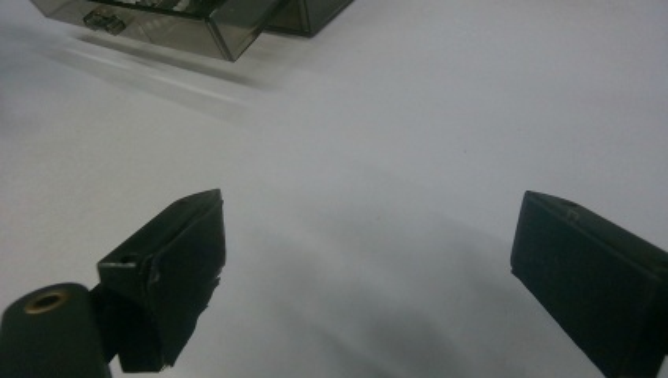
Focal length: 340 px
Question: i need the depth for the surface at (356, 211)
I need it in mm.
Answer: 164

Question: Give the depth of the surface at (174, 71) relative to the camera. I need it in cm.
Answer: 26.7

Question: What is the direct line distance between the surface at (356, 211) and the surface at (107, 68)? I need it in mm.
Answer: 256

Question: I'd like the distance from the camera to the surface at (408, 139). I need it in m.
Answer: 0.192

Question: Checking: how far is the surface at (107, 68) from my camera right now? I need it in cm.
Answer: 28.2

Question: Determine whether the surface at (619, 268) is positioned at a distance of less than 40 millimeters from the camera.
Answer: No.

